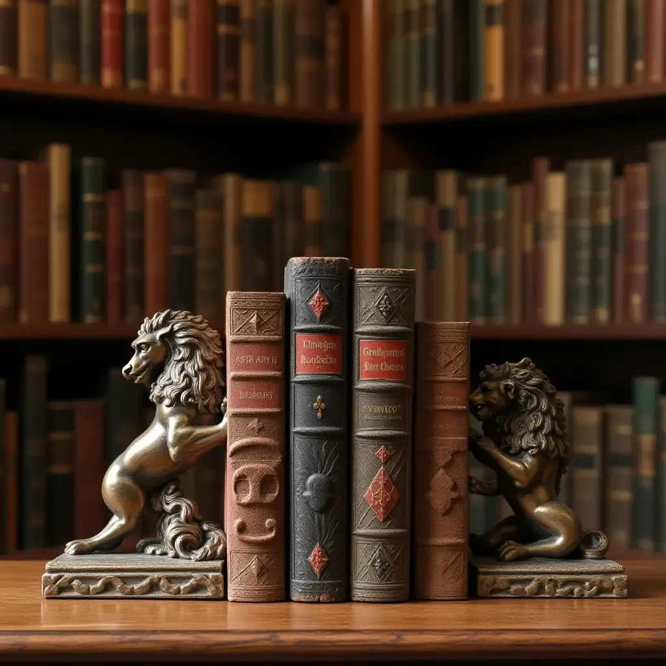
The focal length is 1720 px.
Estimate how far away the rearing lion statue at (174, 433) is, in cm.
126.4
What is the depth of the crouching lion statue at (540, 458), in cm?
127.5
